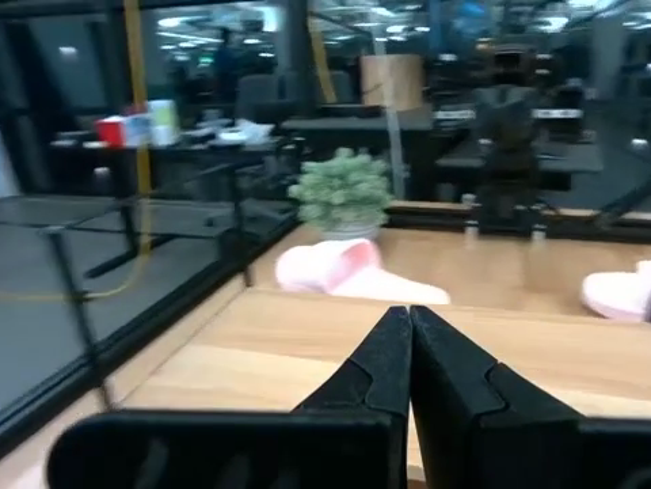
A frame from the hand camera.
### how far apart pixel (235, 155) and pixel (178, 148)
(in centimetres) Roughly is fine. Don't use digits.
thirty-three centimetres

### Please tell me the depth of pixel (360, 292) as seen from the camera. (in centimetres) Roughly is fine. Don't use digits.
fifty-one centimetres

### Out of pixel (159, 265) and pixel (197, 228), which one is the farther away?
pixel (197, 228)

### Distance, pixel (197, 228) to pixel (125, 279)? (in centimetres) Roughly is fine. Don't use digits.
eighty-four centimetres

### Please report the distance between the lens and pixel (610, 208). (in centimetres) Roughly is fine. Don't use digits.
sixty-five centimetres

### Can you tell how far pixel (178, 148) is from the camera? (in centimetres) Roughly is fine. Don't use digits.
two hundred twenty-seven centimetres

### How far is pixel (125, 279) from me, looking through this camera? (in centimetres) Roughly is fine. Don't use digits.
two hundred seventy-five centimetres

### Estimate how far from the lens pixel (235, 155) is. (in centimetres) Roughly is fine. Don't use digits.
two hundred fourteen centimetres

